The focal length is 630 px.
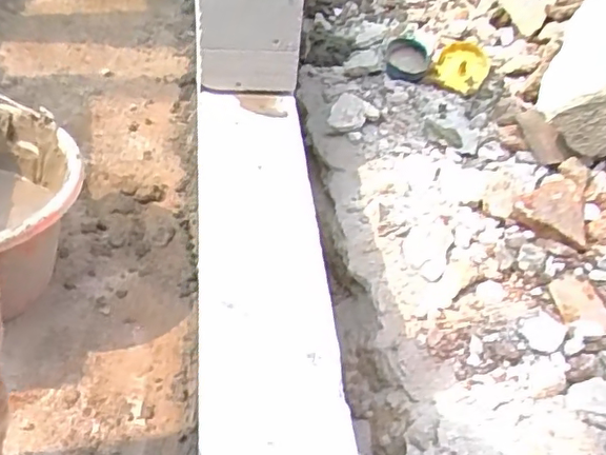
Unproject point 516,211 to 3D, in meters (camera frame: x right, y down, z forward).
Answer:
(0.218, -0.017, 0.642)

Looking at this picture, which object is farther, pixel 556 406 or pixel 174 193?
pixel 174 193

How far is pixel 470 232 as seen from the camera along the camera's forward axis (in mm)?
646

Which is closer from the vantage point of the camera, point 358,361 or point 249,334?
point 249,334

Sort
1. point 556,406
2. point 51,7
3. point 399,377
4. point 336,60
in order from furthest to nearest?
1. point 51,7
2. point 336,60
3. point 399,377
4. point 556,406

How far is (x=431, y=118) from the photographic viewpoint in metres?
0.740

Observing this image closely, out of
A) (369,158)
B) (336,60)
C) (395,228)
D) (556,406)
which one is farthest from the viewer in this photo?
(336,60)

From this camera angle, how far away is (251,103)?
625 millimetres

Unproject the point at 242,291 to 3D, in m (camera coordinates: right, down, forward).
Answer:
(-0.045, 0.048, 0.471)

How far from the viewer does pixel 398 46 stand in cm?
78.5

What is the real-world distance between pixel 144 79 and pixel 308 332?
0.689 m

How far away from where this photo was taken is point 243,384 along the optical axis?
16.54 inches

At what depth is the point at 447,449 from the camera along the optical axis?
1.680 feet

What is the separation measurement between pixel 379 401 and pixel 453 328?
0.342ft

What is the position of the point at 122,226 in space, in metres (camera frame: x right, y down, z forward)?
(-0.228, -0.001, 0.792)

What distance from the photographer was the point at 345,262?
2.197 feet

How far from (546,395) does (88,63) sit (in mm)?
865

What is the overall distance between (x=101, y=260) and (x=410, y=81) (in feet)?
1.422

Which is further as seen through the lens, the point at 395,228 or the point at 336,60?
the point at 336,60

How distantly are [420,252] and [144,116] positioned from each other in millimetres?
524

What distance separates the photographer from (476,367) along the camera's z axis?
0.556m

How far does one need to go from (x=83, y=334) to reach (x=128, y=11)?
26.13 inches

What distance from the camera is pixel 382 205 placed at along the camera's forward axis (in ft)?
2.168
